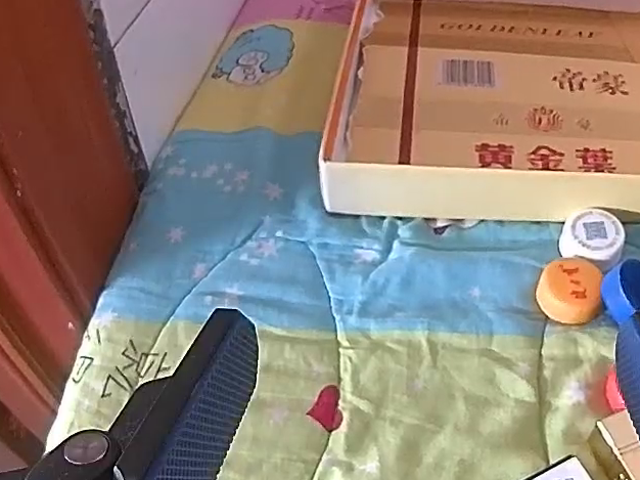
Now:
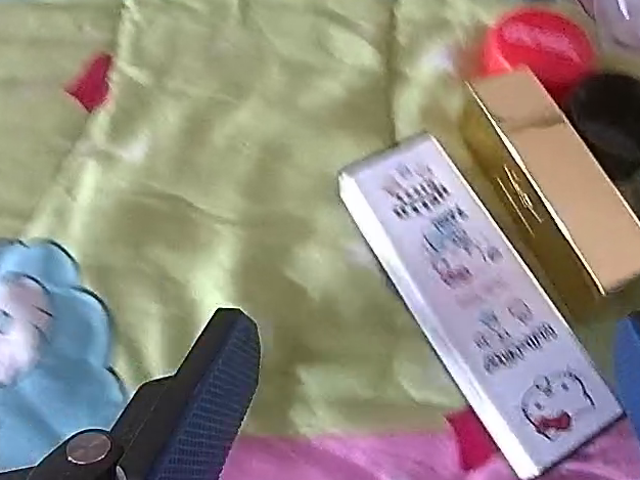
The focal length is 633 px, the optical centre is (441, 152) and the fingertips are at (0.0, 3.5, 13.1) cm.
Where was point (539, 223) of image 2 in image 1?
out of view
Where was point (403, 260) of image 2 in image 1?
out of view
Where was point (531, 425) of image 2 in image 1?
out of view
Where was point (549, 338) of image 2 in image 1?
out of view
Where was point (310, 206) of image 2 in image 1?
out of view
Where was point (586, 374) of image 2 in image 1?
out of view
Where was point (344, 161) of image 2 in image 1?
[515, 474]
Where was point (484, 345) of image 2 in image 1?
out of view
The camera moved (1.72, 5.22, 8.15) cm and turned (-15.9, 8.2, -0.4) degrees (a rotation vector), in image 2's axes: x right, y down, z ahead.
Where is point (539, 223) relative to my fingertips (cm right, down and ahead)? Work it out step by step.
Match in image 1: out of view, so can't triangulate
Estimated depth ≈ 14.0 cm
Right of the camera = (x - centre x) · depth / focal length = (539 - 441) · 14.0 / 633 = 2.2 cm
Down from the camera = (y - centre y) · depth / focal length = (223 - 152) · 14.0 / 633 = 1.6 cm
Offset = (right, down, depth) - fingertips = (2.2, 1.6, 14.0) - (0.0, 3.5, 13.1) = (2.2, -1.9, 0.9) cm
Is that point where the fingertips would close? maybe
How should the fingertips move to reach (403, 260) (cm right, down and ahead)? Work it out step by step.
Match in image 1: out of view, so can't triangulate
Estimated depth ≈ 13.1 cm
Right of the camera = (x - centre x) · depth / focal length = (403 - 441) · 13.1 / 633 = -0.8 cm
Down from the camera = (y - centre y) · depth / focal length = (260 - 152) · 13.1 / 633 = 2.2 cm
Offset = (right, down, depth) - fingertips = (-0.8, 2.2, 13.1) - (0.0, 3.5, 13.1) = (-0.8, -1.3, 0.0) cm
Is that point where the fingertips would close? maybe
